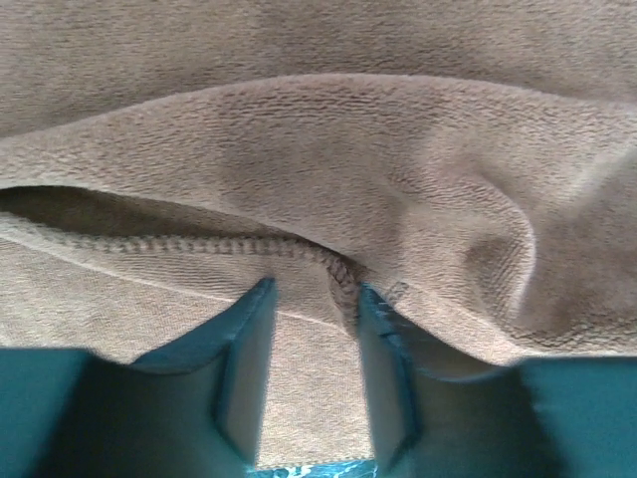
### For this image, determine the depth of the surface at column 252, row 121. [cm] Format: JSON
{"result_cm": 9.8}

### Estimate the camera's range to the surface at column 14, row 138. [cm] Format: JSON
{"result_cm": 10.0}

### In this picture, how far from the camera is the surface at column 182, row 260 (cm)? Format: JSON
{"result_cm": 13.5}

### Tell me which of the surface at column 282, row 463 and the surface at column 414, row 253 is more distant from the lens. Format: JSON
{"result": "surface at column 282, row 463"}

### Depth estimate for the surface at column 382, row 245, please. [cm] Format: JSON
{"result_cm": 13.2}

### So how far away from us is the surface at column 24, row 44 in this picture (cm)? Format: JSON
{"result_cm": 11.0}

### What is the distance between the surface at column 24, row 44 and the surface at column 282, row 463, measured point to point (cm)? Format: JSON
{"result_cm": 22.4}

